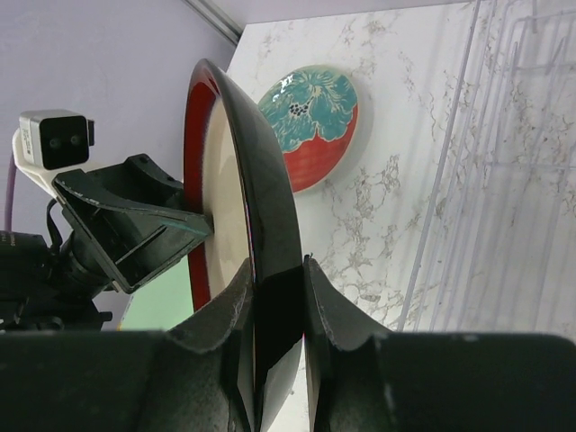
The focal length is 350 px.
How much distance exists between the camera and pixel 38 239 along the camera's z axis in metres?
0.304

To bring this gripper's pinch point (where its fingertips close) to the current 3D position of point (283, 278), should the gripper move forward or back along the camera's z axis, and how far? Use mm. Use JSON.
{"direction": "back", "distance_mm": 32}

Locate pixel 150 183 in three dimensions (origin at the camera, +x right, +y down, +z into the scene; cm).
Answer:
(-11.6, -2.9, 29.9)

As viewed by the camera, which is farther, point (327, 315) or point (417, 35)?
point (417, 35)

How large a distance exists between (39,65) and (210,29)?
0.339 metres

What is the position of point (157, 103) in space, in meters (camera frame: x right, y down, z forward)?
(-0.260, -0.229, 0.710)

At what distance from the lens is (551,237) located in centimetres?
34.2

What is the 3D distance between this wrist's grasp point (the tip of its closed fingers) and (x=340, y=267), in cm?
33.2

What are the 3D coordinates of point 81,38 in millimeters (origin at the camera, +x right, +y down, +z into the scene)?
(-343, -298, 582)

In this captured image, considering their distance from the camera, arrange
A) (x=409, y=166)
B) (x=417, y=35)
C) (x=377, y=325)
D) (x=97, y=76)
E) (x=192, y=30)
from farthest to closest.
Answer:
1. (x=192, y=30)
2. (x=97, y=76)
3. (x=417, y=35)
4. (x=409, y=166)
5. (x=377, y=325)

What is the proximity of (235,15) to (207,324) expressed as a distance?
783mm

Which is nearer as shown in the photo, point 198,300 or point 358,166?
point 198,300

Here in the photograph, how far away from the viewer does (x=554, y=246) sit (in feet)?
1.110

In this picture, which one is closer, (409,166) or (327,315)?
(327,315)

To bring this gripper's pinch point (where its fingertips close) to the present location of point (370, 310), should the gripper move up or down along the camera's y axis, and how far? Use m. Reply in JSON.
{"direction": "down", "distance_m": 0.095}

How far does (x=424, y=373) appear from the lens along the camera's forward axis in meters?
0.032

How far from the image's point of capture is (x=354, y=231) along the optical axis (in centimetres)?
47.1

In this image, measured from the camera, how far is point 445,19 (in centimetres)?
46.8

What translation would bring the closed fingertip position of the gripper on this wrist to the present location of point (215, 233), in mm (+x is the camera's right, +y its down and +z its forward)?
(-49, -9, 105)

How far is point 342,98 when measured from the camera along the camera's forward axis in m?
0.513

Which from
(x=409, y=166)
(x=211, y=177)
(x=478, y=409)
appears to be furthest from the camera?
(x=409, y=166)

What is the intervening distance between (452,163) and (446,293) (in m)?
0.153

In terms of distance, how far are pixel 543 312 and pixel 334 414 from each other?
14.35 inches

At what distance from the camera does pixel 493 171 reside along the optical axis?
0.387m

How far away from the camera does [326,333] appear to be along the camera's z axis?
2.85 inches

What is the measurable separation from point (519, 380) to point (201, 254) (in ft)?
0.860

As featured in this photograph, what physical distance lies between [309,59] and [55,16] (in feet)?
1.343
